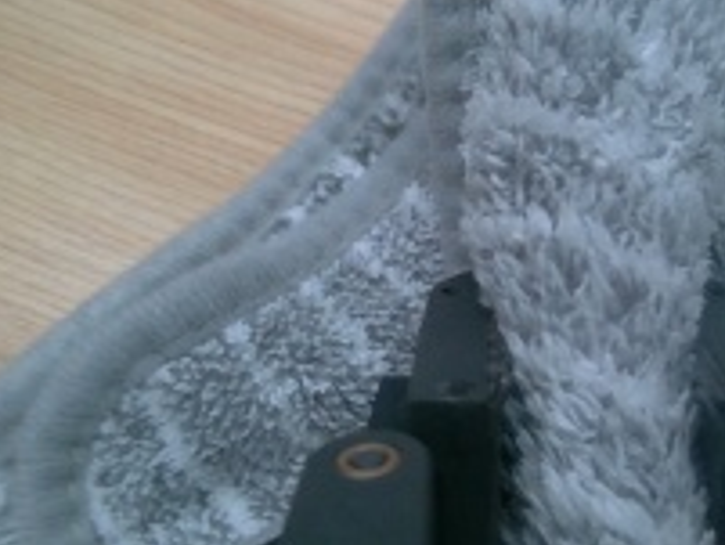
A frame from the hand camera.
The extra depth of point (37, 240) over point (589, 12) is 6.5 cm.
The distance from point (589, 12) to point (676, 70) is 1.1 cm.
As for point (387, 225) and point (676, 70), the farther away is point (387, 225).
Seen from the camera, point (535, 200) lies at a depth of 8.2 cm.
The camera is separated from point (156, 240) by 14.2 cm.
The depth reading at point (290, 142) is 14.6 cm.
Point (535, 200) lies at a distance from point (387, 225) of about 2.6 cm.
